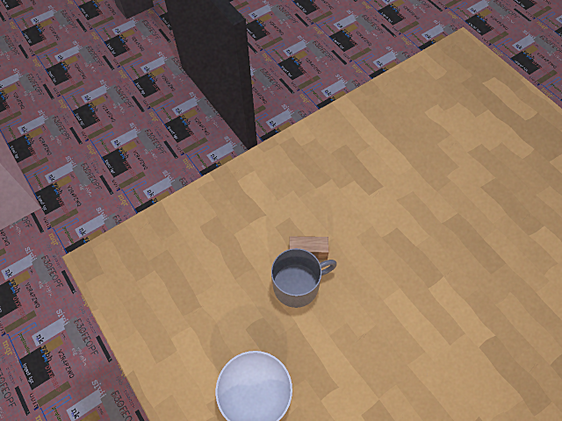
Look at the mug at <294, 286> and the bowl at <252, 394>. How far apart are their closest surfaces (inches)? 4.0 in
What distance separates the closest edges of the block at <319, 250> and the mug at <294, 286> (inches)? 0.4 in
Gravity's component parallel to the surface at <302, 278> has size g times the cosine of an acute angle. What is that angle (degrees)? 90°
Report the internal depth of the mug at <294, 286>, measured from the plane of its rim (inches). 2.8 in
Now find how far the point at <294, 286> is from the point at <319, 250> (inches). 3.3 in
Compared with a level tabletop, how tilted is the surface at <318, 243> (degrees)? 0°
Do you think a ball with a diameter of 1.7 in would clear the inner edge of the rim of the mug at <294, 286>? Yes
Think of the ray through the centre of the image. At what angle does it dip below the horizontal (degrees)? 62°
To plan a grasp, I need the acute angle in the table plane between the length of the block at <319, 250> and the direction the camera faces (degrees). 87°
